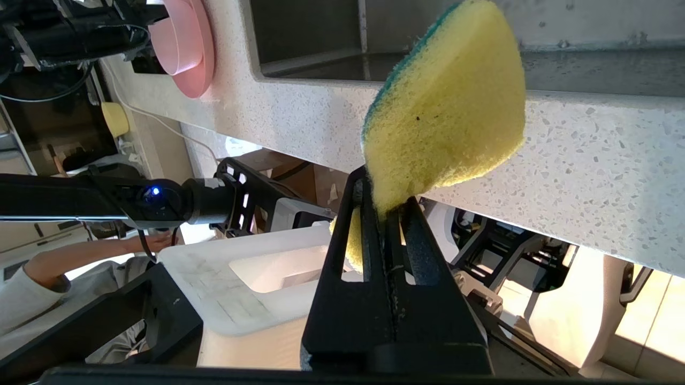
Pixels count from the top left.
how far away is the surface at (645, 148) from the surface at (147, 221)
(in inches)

~23.9 inches

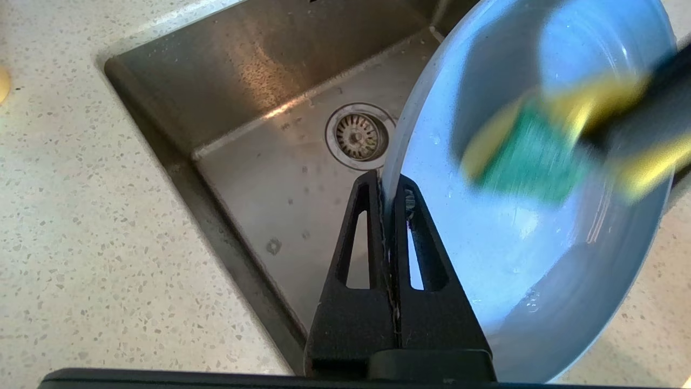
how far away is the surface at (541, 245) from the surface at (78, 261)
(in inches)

~12.1 inches

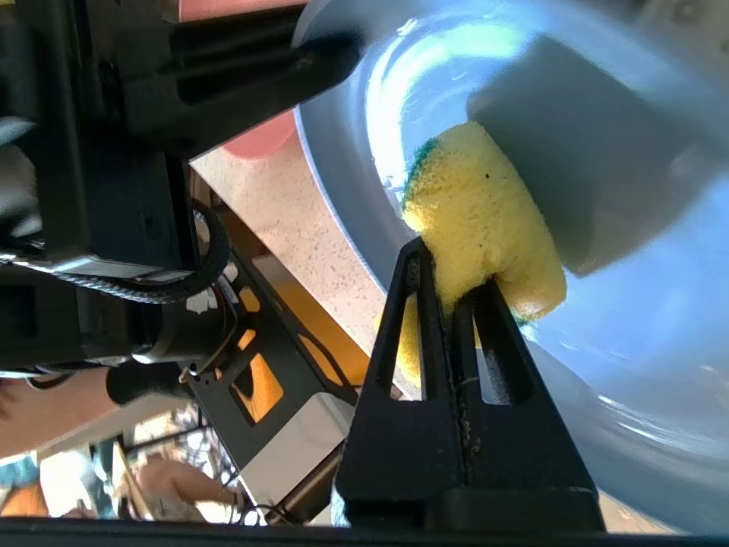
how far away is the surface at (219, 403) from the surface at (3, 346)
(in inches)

~8.6 inches

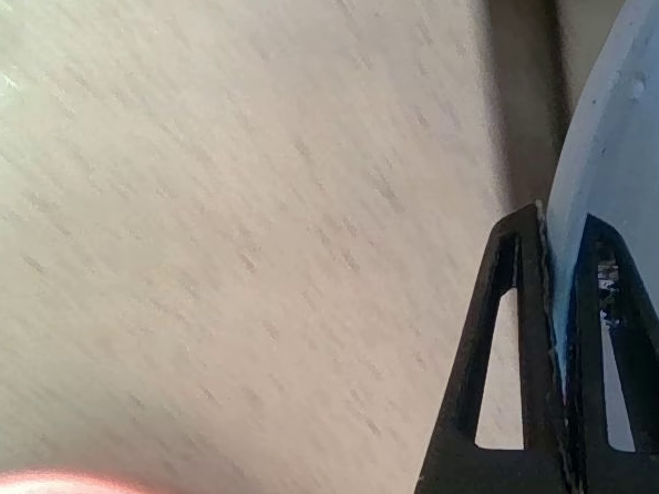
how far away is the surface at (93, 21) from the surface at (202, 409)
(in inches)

~5.8 inches

